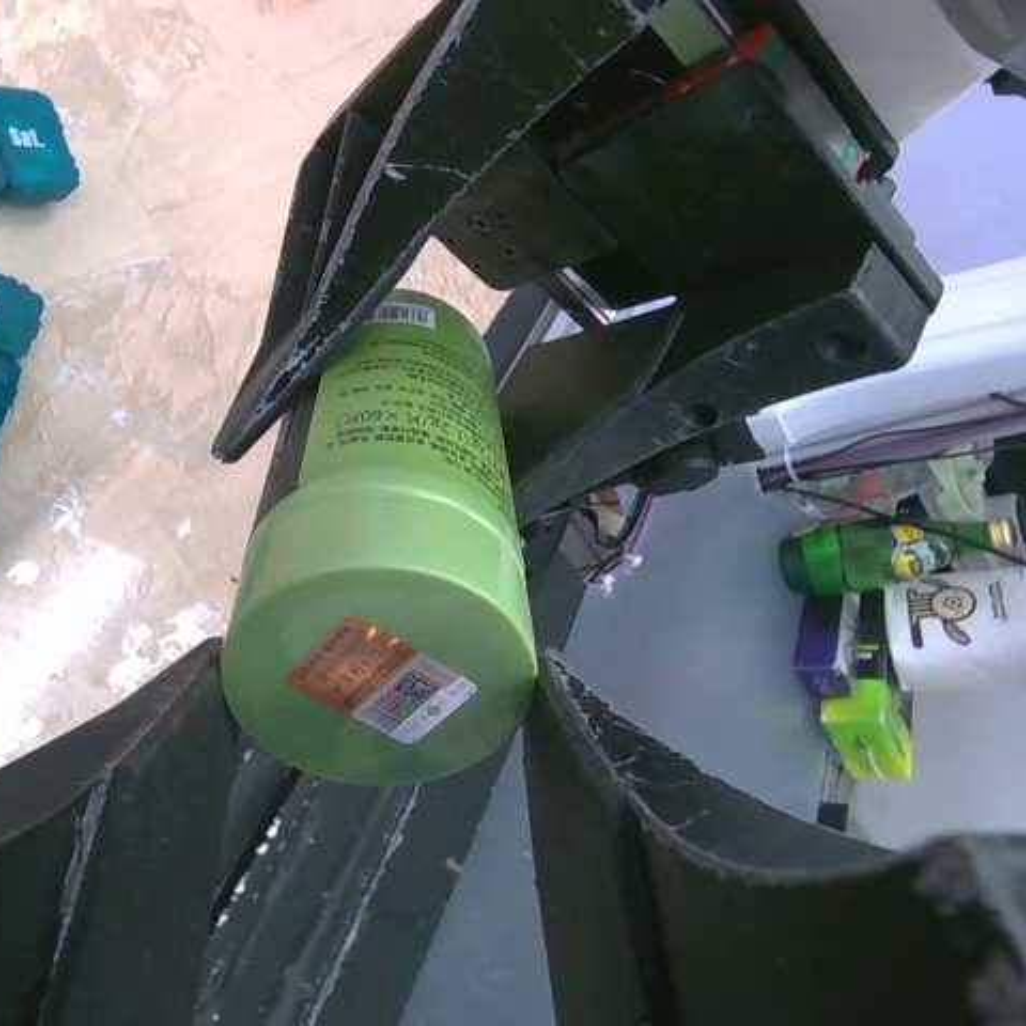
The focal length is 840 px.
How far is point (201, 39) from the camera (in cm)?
41.6
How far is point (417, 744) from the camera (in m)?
0.133
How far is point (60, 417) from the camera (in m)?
0.328
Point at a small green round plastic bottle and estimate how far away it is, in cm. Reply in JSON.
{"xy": [377, 650], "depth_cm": 12.2}
